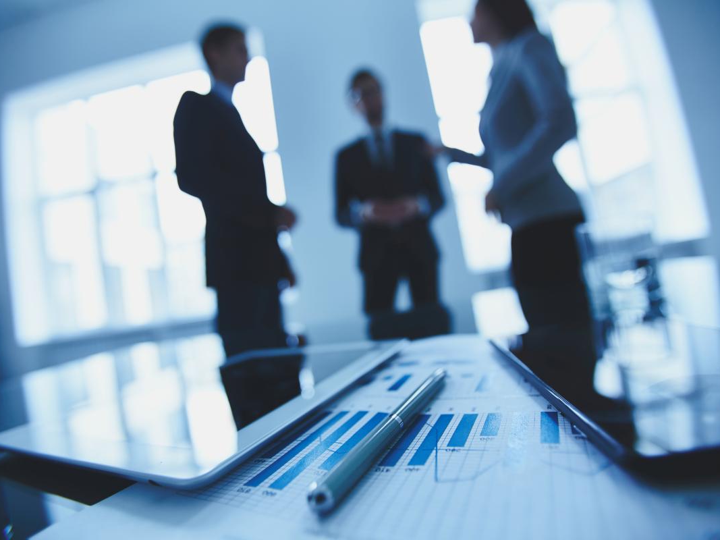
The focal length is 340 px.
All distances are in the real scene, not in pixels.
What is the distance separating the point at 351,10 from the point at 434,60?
759 millimetres

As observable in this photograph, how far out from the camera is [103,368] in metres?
0.77

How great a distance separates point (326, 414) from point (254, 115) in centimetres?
303

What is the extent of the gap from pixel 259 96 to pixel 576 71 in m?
2.83

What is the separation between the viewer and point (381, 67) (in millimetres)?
2613

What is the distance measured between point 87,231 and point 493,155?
3939 mm

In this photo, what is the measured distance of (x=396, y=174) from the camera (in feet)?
5.17

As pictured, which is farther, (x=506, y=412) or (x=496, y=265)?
(x=496, y=265)

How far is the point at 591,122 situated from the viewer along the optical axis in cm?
301

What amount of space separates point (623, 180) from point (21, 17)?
221 inches

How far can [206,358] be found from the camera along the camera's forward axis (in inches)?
24.2

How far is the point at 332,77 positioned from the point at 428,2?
93cm

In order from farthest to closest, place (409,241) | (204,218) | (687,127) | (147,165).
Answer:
(147,165) → (687,127) → (409,241) → (204,218)

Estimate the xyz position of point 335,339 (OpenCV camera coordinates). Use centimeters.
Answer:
(-5, 14, 70)

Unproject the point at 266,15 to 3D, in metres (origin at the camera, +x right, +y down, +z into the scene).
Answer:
(-0.78, -2.10, 2.76)

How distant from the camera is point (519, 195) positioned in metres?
0.90

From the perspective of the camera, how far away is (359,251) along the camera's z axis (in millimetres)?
1394

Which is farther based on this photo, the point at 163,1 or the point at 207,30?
the point at 163,1

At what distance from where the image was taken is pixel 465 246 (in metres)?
2.63

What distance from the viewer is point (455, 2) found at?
8.74 feet

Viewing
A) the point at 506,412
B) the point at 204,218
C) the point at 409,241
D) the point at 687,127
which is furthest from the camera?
the point at 687,127

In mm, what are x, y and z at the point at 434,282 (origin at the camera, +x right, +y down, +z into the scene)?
(312, 53, 1407)

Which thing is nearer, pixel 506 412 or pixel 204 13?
pixel 506 412
